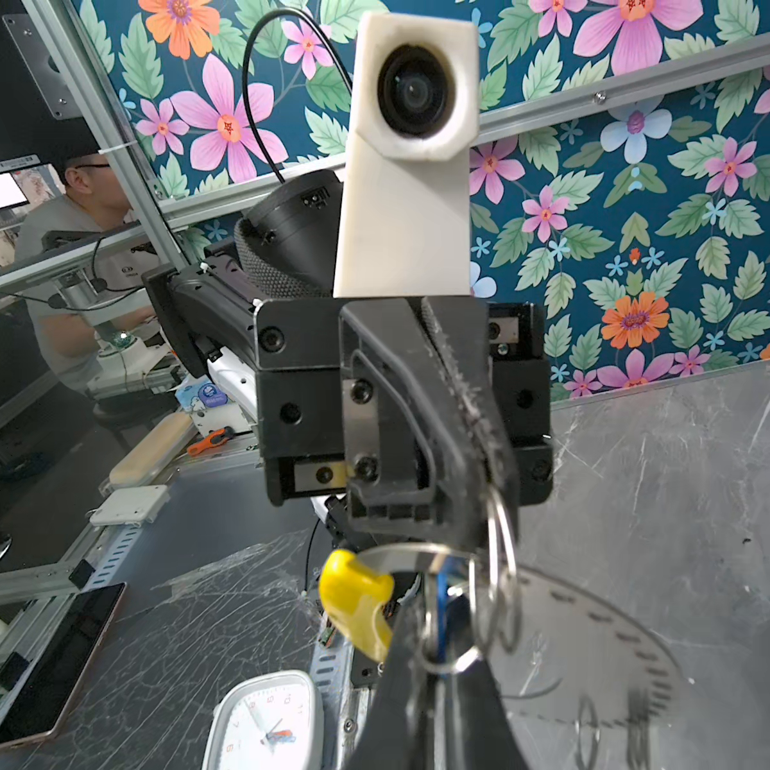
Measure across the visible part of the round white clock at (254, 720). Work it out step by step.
Physical size ≈ 9.8 cm
Opposite edges: (213, 720), (322, 720)
Apparent size = 322 - 213 = 109 px
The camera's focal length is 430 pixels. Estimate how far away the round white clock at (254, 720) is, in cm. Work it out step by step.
Distance from the camera = focal length · physical size / apparent size = 430 · 9.8 / 109 = 38.7 cm
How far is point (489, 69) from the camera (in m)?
0.526
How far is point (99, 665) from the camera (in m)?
0.497
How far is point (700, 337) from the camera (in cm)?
70.6
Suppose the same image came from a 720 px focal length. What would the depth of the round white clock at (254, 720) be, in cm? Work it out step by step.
Distance from the camera = focal length · physical size / apparent size = 720 · 9.8 / 109 = 64.7 cm
